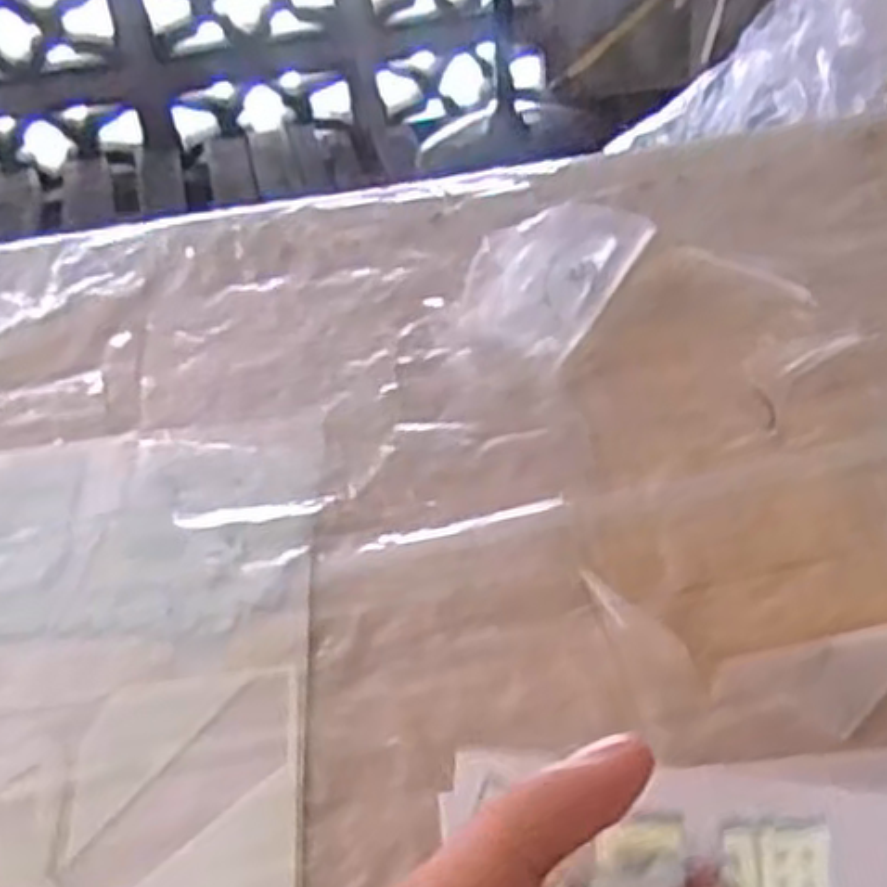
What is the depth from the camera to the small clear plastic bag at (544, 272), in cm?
57.4
